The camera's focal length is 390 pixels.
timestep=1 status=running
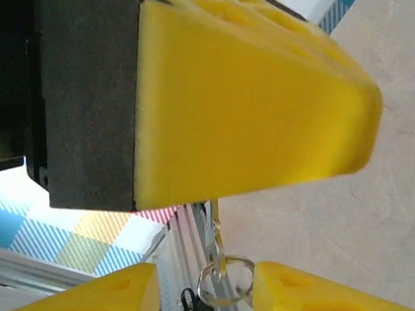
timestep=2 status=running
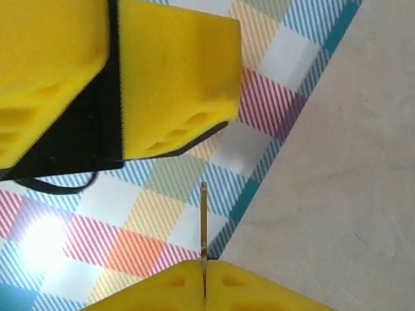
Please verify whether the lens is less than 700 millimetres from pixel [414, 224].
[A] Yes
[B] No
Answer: A
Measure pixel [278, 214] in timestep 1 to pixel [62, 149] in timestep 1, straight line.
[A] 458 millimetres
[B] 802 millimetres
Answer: A
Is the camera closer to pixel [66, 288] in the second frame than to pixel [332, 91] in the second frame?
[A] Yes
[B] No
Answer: B
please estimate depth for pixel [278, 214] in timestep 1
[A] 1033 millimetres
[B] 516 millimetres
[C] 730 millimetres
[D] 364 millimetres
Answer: B
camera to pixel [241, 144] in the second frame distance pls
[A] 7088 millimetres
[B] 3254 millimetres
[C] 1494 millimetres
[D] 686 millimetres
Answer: D
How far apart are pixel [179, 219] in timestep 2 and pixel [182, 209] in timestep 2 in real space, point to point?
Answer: 22 millimetres.
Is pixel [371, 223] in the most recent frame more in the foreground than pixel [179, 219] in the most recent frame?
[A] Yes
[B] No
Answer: A
